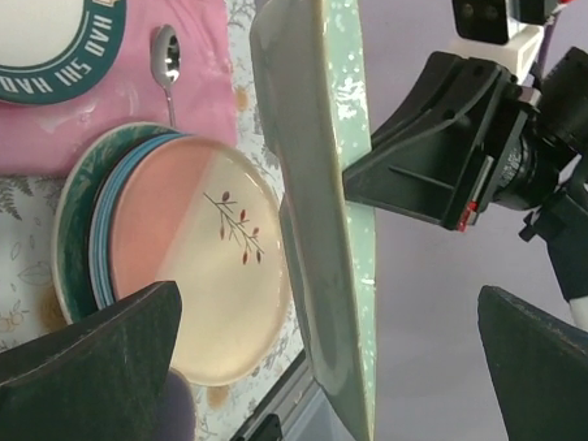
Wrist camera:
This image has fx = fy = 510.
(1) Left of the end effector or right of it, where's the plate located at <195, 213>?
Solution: I'm going with left.
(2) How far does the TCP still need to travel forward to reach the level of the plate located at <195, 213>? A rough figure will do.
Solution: 20 cm more.
